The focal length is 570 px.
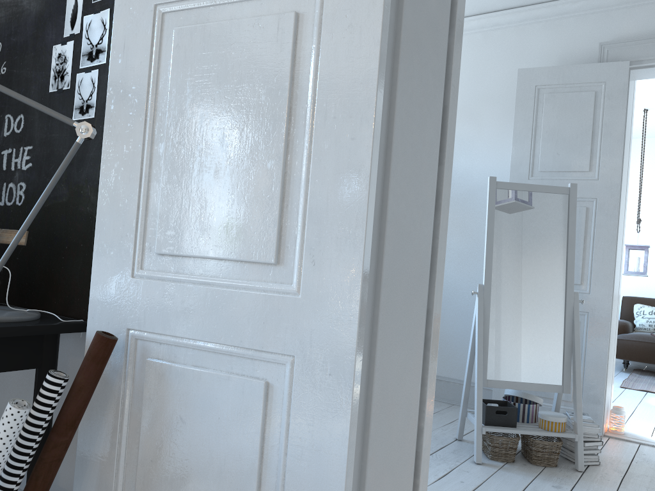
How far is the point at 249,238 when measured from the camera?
1119 mm

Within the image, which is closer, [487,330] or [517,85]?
[487,330]

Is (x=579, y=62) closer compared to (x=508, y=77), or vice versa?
(x=579, y=62)

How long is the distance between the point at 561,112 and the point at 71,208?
3161mm

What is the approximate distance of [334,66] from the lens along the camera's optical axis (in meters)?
1.05

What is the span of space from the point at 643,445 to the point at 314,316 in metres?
3.23

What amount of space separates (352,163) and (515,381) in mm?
2344

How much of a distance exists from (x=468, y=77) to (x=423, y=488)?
3537 mm

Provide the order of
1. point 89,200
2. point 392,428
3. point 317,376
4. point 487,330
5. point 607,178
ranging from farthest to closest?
point 607,178 → point 487,330 → point 89,200 → point 392,428 → point 317,376

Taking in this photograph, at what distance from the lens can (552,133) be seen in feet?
12.1

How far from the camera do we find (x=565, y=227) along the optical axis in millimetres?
3106

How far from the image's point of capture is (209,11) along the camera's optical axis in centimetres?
120

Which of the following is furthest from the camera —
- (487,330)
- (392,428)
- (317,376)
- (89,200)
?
(487,330)

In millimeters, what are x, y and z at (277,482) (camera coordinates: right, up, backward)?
(-94, -428, -1071)

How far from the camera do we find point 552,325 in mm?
3047

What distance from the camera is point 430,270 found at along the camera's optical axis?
1304 mm

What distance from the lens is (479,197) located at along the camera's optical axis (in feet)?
13.5

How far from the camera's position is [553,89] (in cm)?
371

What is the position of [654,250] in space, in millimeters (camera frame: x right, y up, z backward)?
(3990, 61, -6929)

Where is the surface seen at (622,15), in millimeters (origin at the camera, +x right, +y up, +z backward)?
(1890, 1547, -3639)

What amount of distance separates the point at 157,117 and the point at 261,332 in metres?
0.54

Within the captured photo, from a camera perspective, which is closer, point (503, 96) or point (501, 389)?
point (501, 389)

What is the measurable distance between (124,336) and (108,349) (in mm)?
60
